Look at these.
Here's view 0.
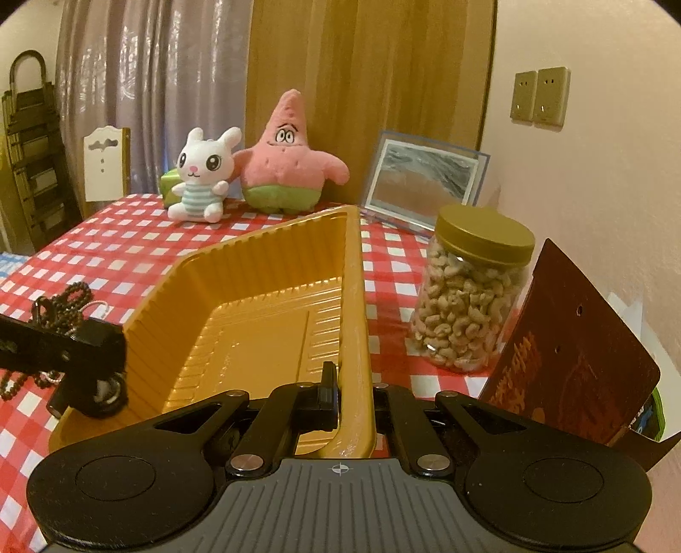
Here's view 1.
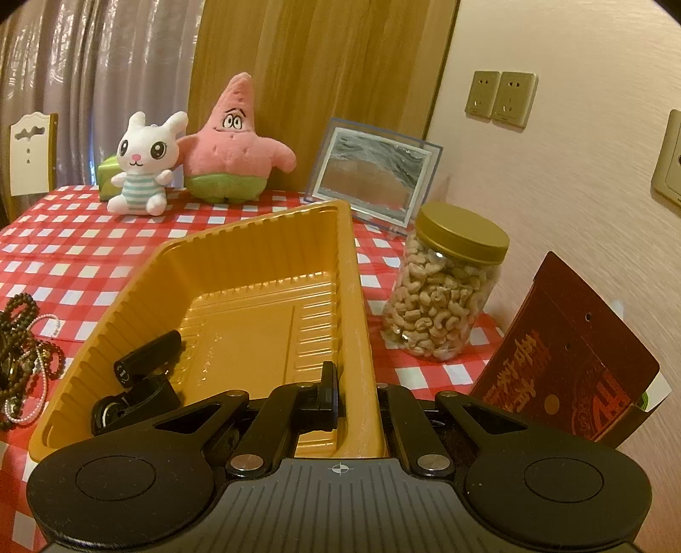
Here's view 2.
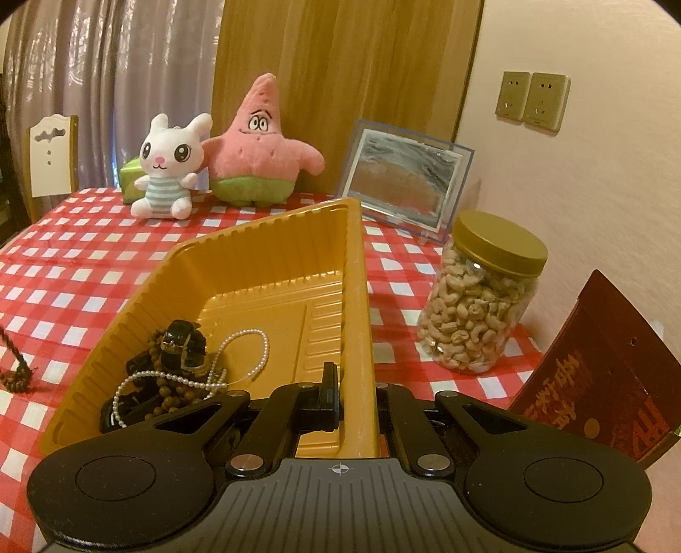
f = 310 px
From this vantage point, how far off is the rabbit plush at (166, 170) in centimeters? Looking through the camera, the rabbit plush at (166, 170) is about 41.6 cm away.
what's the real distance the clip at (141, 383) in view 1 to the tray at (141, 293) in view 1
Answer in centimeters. A straight line from the clip at (141, 383) in view 1 to the tray at (141, 293) in view 1 would be 8.3 cm long.
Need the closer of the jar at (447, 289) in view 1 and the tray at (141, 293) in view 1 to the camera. The jar at (447, 289) in view 1 and the tray at (141, 293) in view 1 differ in depth, and the closer of them is the tray.
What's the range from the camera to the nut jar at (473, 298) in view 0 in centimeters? The nut jar at (473, 298) in view 0 has a depth from the camera of 24.9 cm.
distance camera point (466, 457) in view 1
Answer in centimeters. Seen from the camera, point (466, 457) in view 1 lies at a depth of 6.1 cm.
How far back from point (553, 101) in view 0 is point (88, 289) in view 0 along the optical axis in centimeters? The range offset of point (88, 289) in view 0 beyond point (553, 101) in view 0 is 5.1 cm.
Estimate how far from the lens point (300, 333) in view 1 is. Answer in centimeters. From where the picture was taken, point (300, 333) in view 1 is about 22.4 cm away.
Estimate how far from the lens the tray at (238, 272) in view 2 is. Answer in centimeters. The range from the camera to the tray at (238, 272) in view 2 is 28.6 cm.
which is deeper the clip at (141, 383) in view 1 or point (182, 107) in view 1 From the camera's viewpoint, the farther of the clip at (141, 383) in view 1 and point (182, 107) in view 1 is point (182, 107) in view 1.
